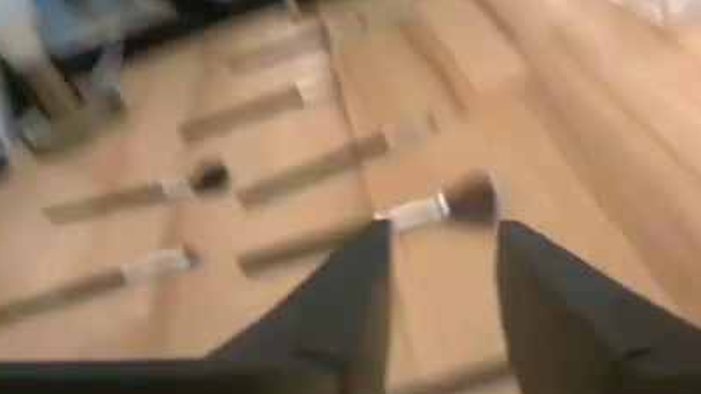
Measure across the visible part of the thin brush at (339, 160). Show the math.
Actual size ≈ 14.1 cm
Endpoints: (240, 202), (435, 120)
Size in the image = √((435 - 240)² + (202 - 120)²) = 212 px
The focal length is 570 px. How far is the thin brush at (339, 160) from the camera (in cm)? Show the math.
Depth = focal length × actual size / size in the image = 570 × 14.1 / 212 = 37.9 cm
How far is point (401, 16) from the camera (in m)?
0.532
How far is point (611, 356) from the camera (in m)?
0.062
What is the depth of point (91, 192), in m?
0.436
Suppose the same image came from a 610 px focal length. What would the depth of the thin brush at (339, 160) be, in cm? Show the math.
Depth = focal length × actual size / size in the image = 610 × 14.1 / 212 = 40.6 cm
